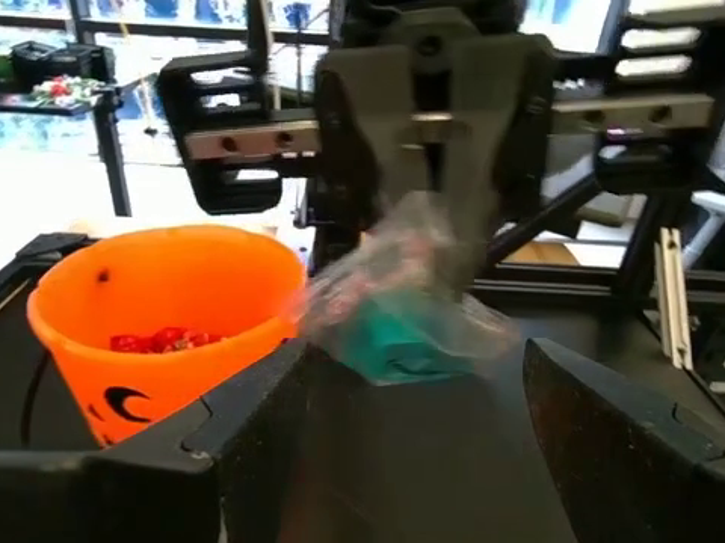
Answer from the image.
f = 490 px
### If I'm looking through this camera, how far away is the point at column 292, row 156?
~7.0 inches.

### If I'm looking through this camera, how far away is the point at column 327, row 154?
~6.2 inches.

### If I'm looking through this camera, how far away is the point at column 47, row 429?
~14.9 inches.

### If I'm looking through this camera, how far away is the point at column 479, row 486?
~14.4 inches.

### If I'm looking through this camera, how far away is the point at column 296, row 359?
~3.6 inches.

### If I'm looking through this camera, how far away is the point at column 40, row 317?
~11.4 inches.

